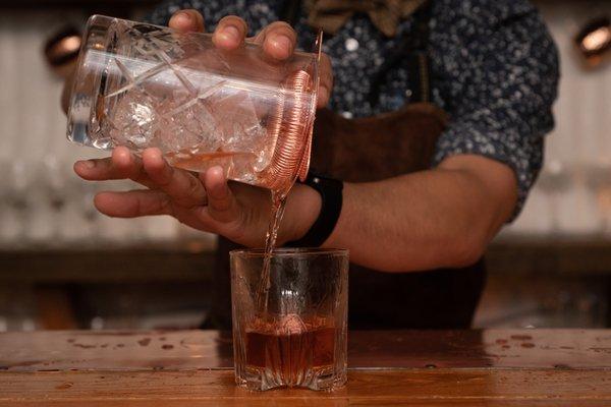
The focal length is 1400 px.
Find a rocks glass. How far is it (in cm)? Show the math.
Pixel: (290, 318)
Endpoints: (289, 387), (292, 248)
Apparent size = sqrt((292 - 289)^2 + (387 - 248)^2) = 139 px
True size ≈ 8.8 cm
Depth = focal length * true size / apparent size = 1400 * 8.8 / 139 = 88.6 cm
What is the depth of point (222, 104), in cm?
89.9
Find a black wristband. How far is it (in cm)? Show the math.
Pixel: (326, 211)
Endpoints: (313, 246), (331, 178)
Apparent size = sqrt((331 - 313)^2 + (246 - 178)^2) = 70 px
True size ≈ 5.5 cm
Depth = focal length * true size / apparent size = 1400 * 5.5 / 70 = 110.0 cm
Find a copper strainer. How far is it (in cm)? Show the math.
Pixel: (292, 129)
Endpoints: (278, 190), (321, 32)
Apparent size = sqrt((321 - 278)^2 + (190 - 32)^2) = 164 px
True size ≈ 10.6 cm
Depth = focal length * true size / apparent size = 1400 * 10.6 / 164 = 90.5 cm
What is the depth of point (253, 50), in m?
0.920
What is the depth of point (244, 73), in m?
0.906
